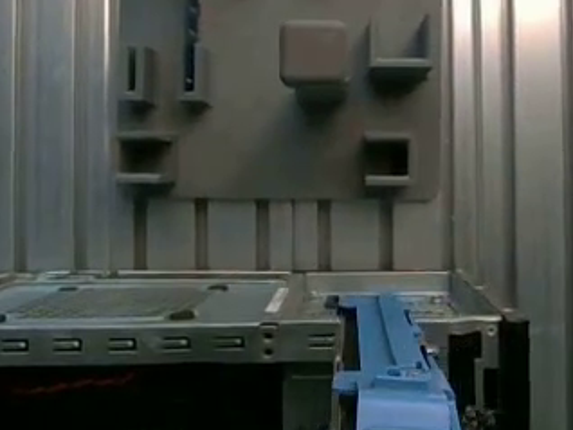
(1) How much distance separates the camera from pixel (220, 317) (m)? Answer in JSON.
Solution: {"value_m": 0.310}
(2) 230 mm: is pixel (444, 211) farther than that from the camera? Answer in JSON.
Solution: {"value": true}
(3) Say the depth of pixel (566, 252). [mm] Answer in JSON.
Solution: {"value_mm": 446}
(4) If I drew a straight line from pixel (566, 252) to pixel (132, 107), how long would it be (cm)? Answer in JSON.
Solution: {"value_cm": 29.0}
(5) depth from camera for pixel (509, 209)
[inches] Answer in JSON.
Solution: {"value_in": 17.6}
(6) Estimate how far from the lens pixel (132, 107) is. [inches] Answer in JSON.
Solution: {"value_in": 17.8}
